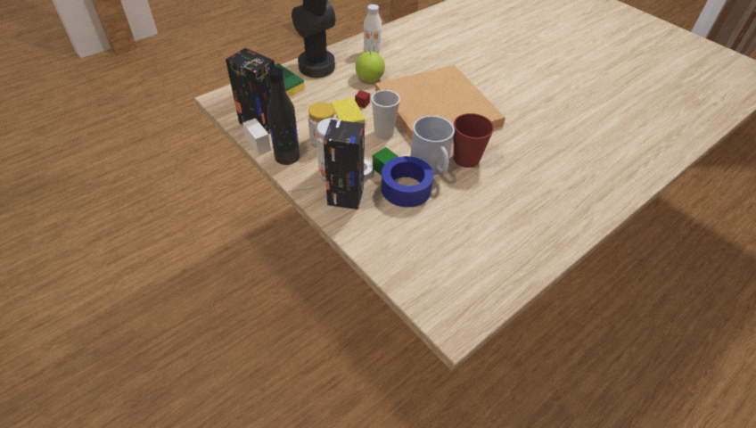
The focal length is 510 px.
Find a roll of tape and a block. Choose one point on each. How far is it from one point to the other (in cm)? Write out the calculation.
Roll of tape: at (406, 170), depth ≈ 116.0 cm
Block: at (257, 136), depth ≈ 117.5 cm
Difference across the image ≈ 35.4 cm
Depth difference = 117.5 − 116.0 = 1.5 cm
Total distance = √(difference across the image² + depth difference²) = √(35.4² + 1.5²) = 35.4 cm
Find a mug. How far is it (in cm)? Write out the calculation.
Location: (432, 149)
Edge pixels: (412, 141), (450, 147)
Span in pixels = √((450 − 412)² + (147 − 141)²) = 38 px
Actual span ≈ 8.5 cm
Distance = focal length × actual span ÷ span in pixels = 510 × 8.5 ÷ 38 = 114.1 cm
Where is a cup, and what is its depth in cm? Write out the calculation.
Location: (468, 146)
Edge pixels: (472, 167), (474, 114)
Span in pixels = √((474 − 472)² + (167 − 114)²) = 53 px
Actual span ≈ 12.4 cm
Distance = focal length × actual span ÷ span in pixels = 510 × 12.4 ÷ 53 = 119.3 cm
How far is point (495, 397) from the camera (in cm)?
161.1
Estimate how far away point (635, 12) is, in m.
1.759
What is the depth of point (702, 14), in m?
1.833
